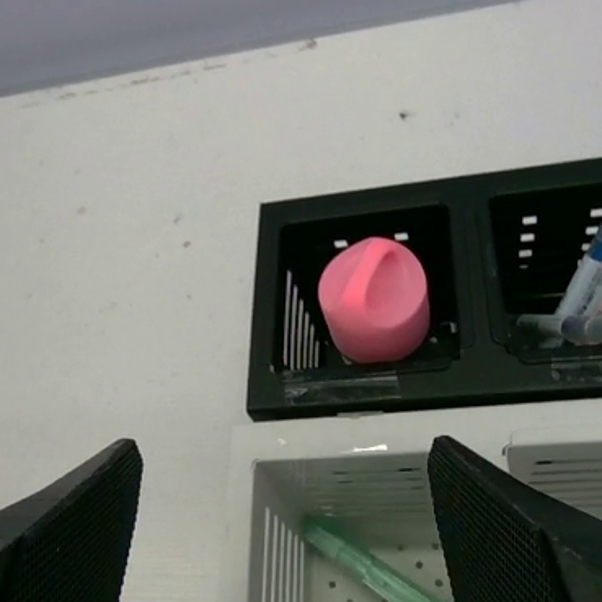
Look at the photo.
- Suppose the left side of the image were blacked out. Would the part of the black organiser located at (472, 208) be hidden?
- no
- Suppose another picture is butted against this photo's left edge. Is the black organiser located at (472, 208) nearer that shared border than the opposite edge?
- no
